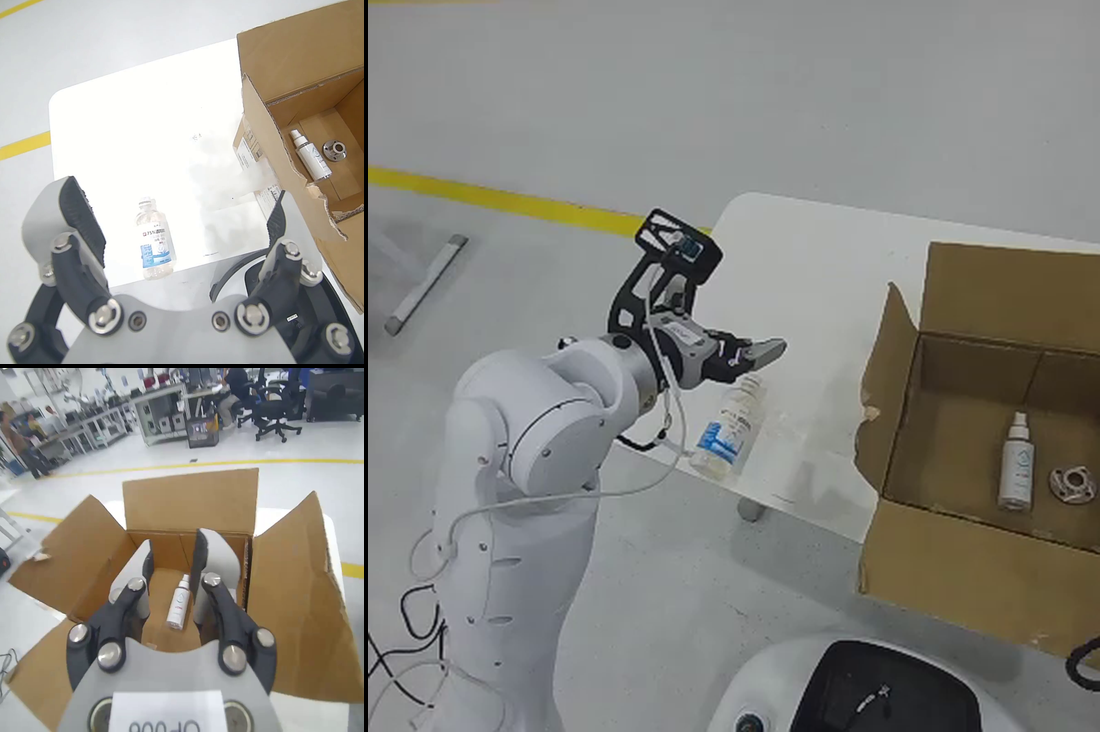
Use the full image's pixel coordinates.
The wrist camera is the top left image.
How far is the spot at pixel (7, 237) from where the picture was taken?
Answer:
109.3 cm
How far is the spot at pixel (342, 55) from where the picture was taken?
Answer:
33.2 cm
How far is the spot at pixel (6, 63) from where the picture was taken?
Answer:
130.5 cm
How far is the spot at pixel (316, 112) from where the picture was taken?
Answer:
49.3 cm
